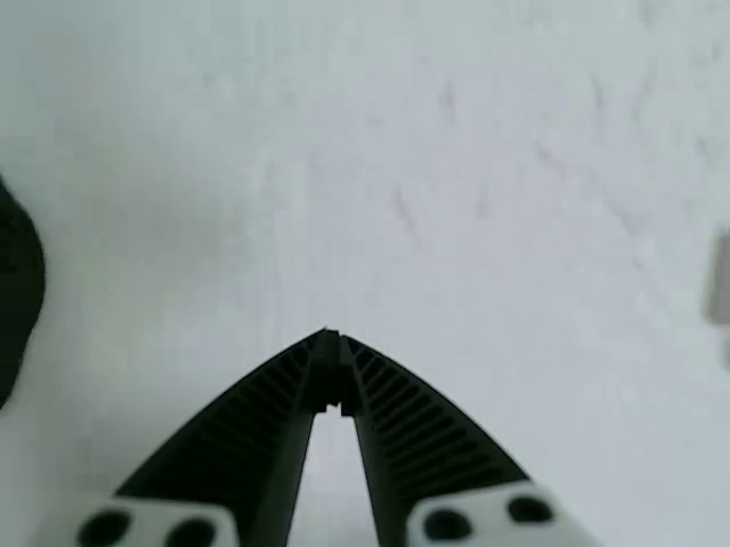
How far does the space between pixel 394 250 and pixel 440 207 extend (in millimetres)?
25

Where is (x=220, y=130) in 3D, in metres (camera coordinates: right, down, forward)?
(-0.058, -0.057, 0.208)

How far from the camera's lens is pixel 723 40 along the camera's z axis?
0.184 m

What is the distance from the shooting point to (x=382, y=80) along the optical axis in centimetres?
19.9

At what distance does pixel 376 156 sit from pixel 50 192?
0.139 meters

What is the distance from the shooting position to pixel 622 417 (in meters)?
0.203

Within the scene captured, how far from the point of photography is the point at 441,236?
203mm

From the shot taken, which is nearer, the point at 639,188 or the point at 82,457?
the point at 639,188

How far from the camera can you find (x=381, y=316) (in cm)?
20.9

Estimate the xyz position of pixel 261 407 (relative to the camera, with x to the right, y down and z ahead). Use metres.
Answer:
(-0.021, 0.027, 0.103)

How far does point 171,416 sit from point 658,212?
0.703ft

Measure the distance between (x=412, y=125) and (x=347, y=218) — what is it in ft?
0.143

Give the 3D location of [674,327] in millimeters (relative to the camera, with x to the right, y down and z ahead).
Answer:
(118, 21, 198)

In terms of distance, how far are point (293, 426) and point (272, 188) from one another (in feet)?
0.420

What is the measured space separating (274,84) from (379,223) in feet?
0.224

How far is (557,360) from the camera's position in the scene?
0.668 feet

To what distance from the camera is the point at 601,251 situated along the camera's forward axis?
0.197m

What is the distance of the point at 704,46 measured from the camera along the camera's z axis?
18.5 centimetres

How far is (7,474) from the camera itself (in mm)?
239
